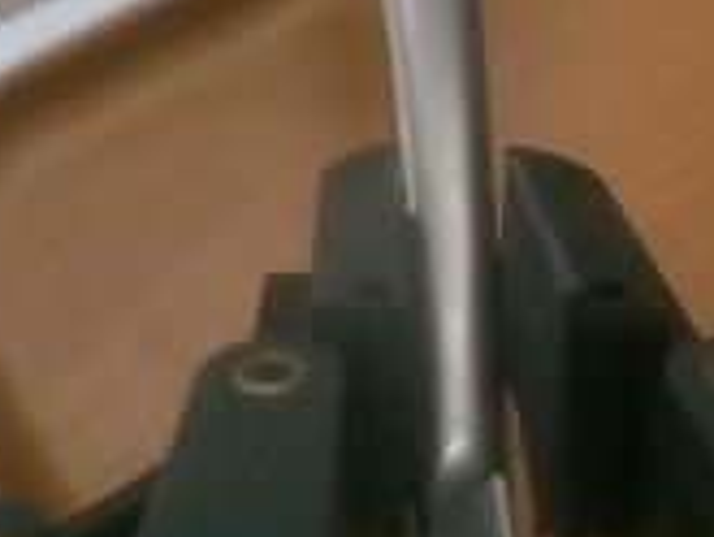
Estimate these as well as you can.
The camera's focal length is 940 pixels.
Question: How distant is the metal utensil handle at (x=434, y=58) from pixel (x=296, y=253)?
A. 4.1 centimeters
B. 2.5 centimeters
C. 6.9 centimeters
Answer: C.

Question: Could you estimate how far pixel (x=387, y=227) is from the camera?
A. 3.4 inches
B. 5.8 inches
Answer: A.

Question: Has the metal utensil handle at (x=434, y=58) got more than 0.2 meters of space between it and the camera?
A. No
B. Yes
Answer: A.

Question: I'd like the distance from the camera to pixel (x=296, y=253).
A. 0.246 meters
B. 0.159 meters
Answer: B.

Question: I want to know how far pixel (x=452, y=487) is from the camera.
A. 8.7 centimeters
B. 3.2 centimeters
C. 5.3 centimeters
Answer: A.

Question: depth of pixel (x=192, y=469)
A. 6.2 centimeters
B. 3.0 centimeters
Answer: A.

